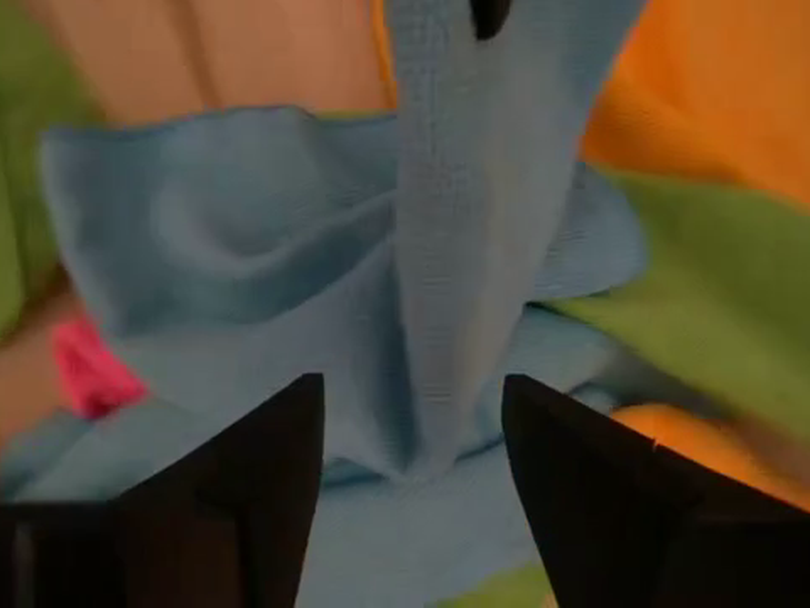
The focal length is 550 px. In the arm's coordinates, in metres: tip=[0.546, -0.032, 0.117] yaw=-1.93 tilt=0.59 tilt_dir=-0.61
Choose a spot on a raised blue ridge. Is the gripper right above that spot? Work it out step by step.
Raised blue ridge: at (454, 286)
Going straight down, the gripper lands at: (389, 412)
Gap right in the picture ≈ 0.005 m
Gap up in the picture ≈ 0.023 m
Picture right, in the arm's axes = (cos(yaw), sin(yaw)) = (cos(-1.93), sin(-1.93)) = (-0.352, -0.936)
Picture up, in the arm's axes = (-sin(yaw), cos(yaw)) = (0.936, -0.352)
Move = gap right × picture right + gap up × picture up = 0.005 × (-0.352, -0.936) + 0.023 × (0.936, -0.352) = (0.020, -0.013) m
Goal = tip + move = (0.546, -0.032) + (0.020, -0.013) = (0.566, -0.045) m
Length of the move = √(0.020² + (-0.013)²) = 0.024 m
Lined up (within 0.02 m)? 0.024 ≥ 0.02, so no
